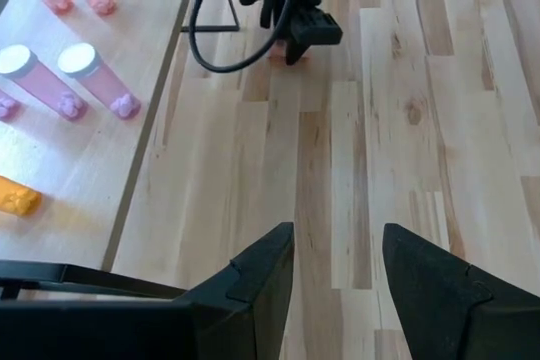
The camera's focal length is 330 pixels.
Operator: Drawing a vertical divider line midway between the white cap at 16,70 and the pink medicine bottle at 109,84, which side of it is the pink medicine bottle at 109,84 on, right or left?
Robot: right
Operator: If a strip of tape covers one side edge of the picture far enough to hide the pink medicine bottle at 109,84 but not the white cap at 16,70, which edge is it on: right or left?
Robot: right
